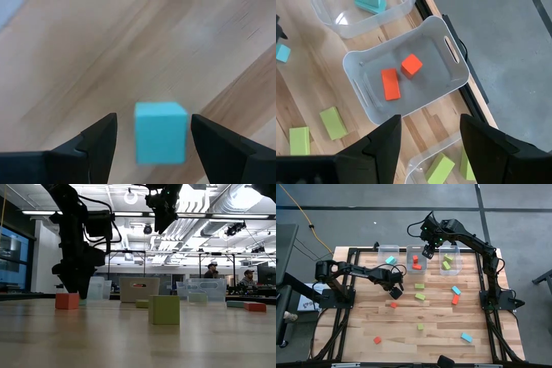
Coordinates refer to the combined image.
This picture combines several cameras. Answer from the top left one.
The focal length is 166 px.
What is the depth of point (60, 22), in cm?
10.5
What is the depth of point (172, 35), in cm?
10.8
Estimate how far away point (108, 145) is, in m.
0.086
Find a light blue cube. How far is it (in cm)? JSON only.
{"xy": [161, 131], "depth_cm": 9.1}
